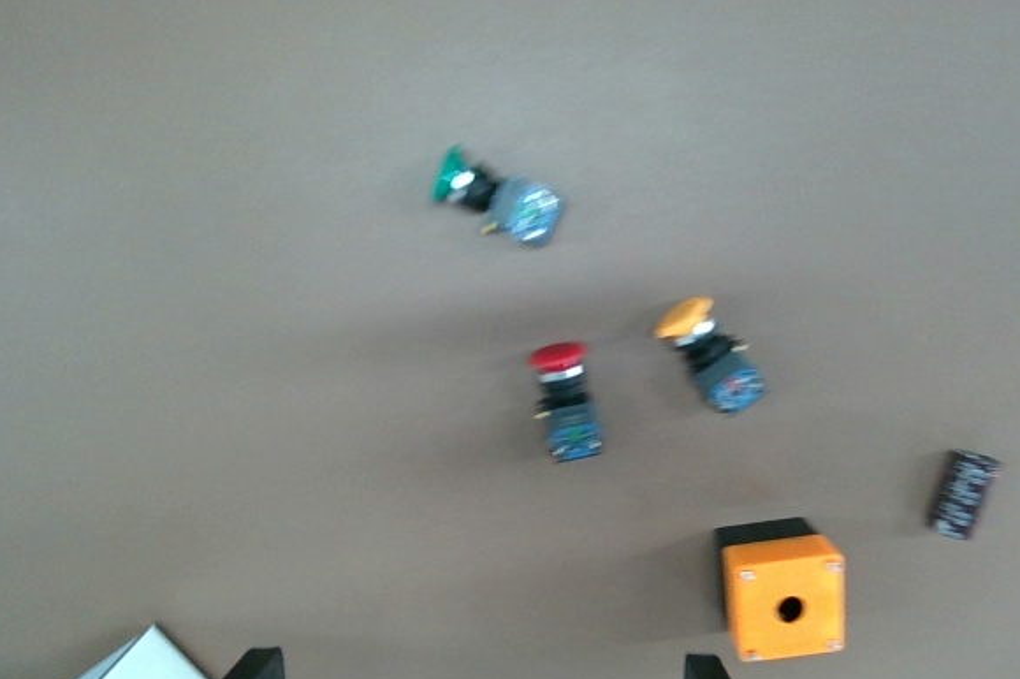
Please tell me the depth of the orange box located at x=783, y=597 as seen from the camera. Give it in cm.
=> 47.2 centimeters
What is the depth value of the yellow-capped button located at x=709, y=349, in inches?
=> 18.1 inches
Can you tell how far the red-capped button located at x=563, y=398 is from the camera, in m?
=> 0.471 meters
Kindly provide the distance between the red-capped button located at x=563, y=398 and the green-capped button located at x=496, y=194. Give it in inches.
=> 5.6 inches
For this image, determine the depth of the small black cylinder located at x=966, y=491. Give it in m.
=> 0.493 meters
